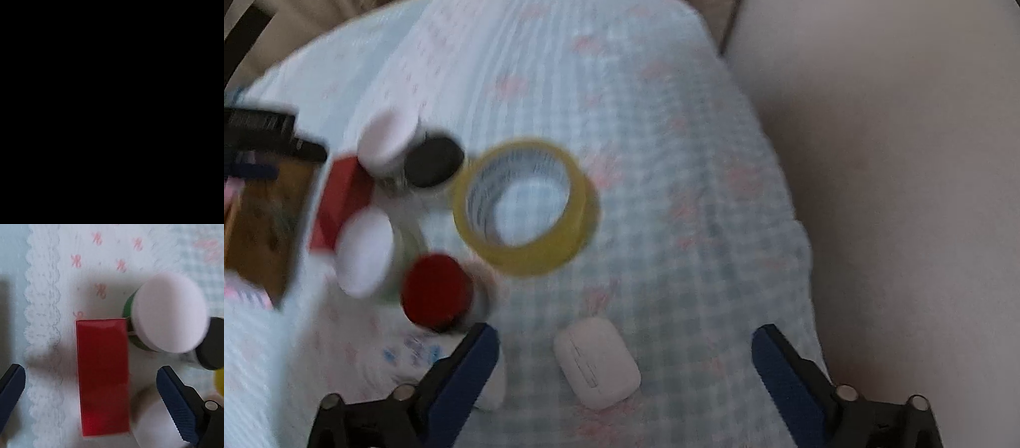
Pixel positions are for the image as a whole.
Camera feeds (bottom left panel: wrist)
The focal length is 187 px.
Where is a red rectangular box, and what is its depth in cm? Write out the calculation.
Pixel: (103, 374)
Edge pixels: (78, 378), (128, 376)
Span in the image = sqrt((128 - 78)^2 + (378 - 376)^2) = 50 px
Physical span: about 3.0 cm
Depth = focal length * physical span / span in the image = 187 * 3.0 / 50 = 11.2 cm
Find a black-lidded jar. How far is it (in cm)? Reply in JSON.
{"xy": [214, 344], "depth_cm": 13.1}
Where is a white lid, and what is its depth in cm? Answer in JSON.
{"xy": [170, 314], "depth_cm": 12.2}
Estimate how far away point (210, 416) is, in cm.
6.1
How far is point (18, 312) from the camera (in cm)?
16.2
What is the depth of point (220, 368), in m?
0.129
